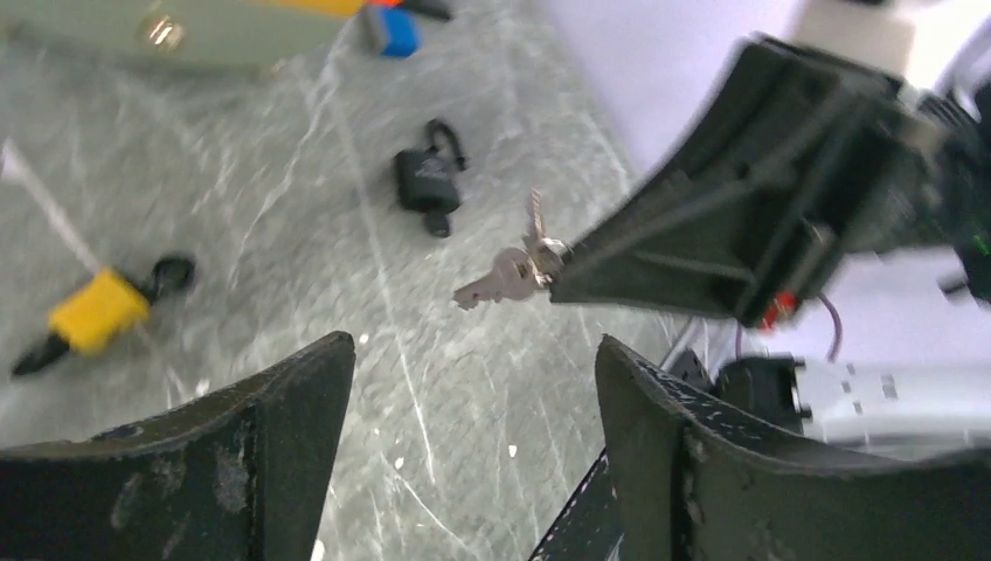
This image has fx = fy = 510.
To make the key seen at (511, 283) as far from the camera as the black padlock seen at (424, 172), which way would the key seen at (511, 283) need to move, away from the camera or toward the camera? Away from the camera.
Compared with the key seen at (511, 283), does the black padlock seen at (424, 172) need the focus ring turned more toward minimum focus? No.
